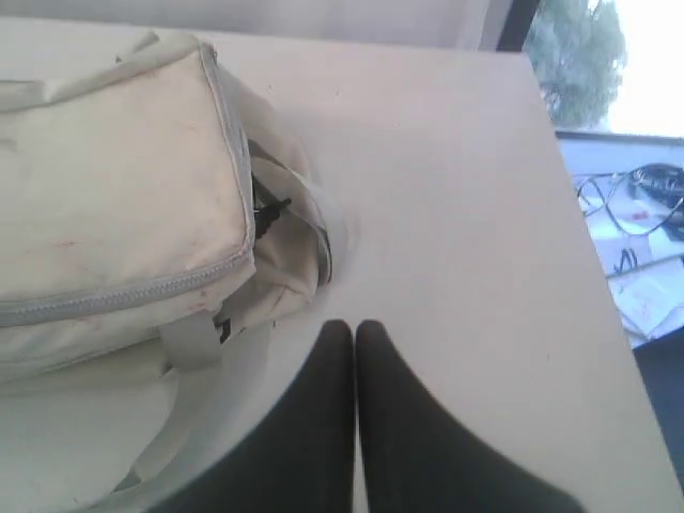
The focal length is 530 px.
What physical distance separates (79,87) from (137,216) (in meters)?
0.134

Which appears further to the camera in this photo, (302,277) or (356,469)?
(302,277)

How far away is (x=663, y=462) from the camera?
41.1cm

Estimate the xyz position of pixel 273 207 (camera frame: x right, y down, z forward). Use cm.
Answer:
(-6.1, -2.3, 47.4)

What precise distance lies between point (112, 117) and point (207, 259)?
0.498ft

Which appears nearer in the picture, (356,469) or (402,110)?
(356,469)

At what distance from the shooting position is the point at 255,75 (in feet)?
2.195

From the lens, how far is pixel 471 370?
447 millimetres

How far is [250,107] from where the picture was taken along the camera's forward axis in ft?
1.642

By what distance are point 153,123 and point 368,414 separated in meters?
0.398

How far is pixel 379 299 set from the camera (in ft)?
1.590

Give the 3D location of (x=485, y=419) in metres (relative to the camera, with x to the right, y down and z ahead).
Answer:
(0.116, 0.149, 0.422)

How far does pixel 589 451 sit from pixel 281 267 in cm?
28.7

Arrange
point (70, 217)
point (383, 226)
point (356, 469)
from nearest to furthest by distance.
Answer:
point (356, 469) → point (70, 217) → point (383, 226)

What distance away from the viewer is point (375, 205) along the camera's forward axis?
1.815 feet

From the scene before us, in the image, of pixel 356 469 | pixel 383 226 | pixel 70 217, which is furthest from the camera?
pixel 383 226

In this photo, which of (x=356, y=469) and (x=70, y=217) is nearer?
(x=356, y=469)

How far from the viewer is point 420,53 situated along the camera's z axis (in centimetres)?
73.6

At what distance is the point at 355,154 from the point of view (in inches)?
23.51

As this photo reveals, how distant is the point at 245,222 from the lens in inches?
15.97

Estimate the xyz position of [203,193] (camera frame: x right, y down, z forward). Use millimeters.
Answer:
(-107, -30, 413)

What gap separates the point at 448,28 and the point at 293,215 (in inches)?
18.30

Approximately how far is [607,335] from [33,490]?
1.539ft
